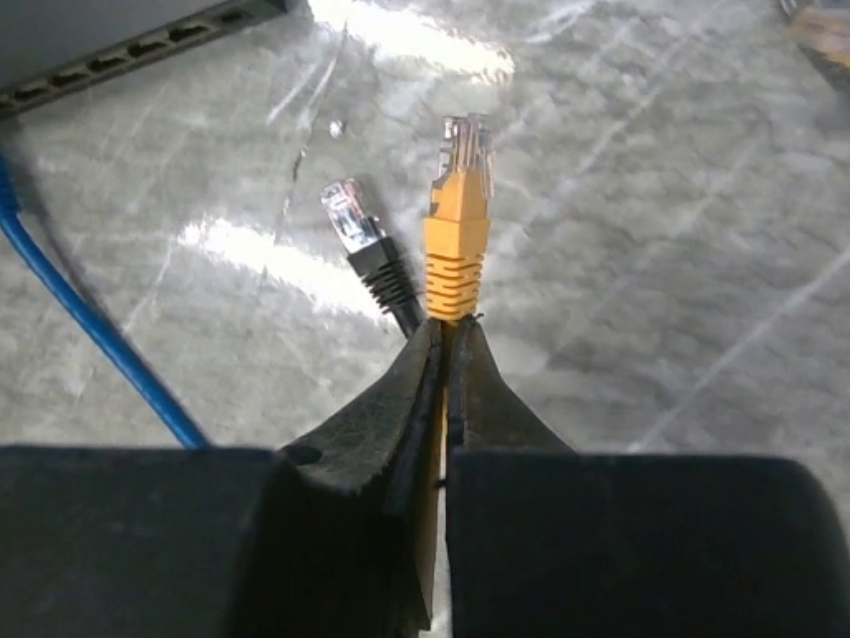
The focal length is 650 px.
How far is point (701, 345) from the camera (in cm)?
20.1
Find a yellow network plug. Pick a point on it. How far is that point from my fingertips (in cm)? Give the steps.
Where the fingertips would meet: pixel (449, 337), depth ≈ 14.9 cm
Yellow network plug: pixel (454, 226), depth ≈ 13.4 cm
Forward = object depth - fingertip depth = 13.4 - 14.9 = -1.5 cm
Right of the fingertips ≈ 0.2 cm
Down from the fingertips ≈ -2.5 cm
Straight-line distance = √(forward² + right² + down²) = √((-1.5)² + 0.2² + (-2.5)²) = 2.9 cm
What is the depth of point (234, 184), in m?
0.21
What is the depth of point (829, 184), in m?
0.19
